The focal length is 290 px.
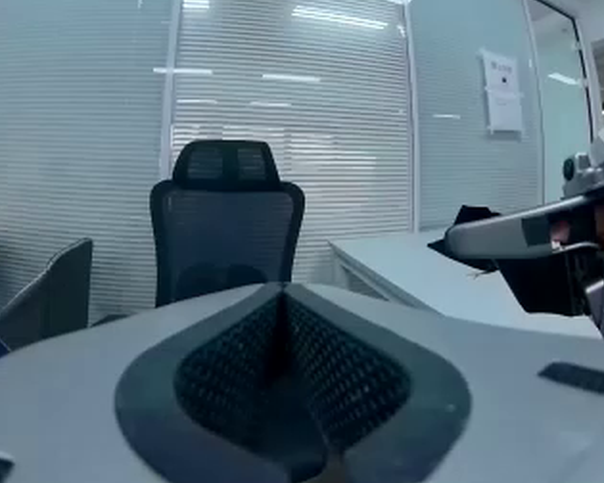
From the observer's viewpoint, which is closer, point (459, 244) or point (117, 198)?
point (459, 244)

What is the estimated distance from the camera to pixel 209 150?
0.929 m

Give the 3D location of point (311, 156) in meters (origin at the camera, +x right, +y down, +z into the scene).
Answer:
(0.042, -0.348, 1.160)

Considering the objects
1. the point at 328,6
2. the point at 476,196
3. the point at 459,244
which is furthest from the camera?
the point at 476,196

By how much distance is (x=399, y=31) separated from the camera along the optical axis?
44.28 inches

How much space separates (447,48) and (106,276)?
196.4 cm

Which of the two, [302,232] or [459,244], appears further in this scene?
[302,232]

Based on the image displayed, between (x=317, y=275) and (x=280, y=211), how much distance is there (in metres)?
0.408

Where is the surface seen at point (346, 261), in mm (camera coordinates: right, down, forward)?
(167, 79, 1133)

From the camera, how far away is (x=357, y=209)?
1.275 m

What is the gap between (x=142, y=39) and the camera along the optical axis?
2.793ft

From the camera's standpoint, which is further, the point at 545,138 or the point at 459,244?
the point at 545,138

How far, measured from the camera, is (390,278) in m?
0.840

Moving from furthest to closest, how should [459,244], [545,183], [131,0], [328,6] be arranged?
1. [545,183]
2. [328,6]
3. [131,0]
4. [459,244]

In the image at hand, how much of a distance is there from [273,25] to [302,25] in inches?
5.17

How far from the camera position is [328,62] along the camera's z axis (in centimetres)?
107.5

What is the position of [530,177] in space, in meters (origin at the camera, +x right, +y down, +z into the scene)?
(1.477, -0.312, 1.595)

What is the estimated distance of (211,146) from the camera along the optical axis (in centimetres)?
93.1

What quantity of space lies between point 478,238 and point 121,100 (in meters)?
1.206

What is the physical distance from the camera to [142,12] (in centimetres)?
81.5

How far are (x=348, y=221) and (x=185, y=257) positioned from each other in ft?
2.256

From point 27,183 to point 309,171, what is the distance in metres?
1.172

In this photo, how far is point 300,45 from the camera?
102.2 centimetres
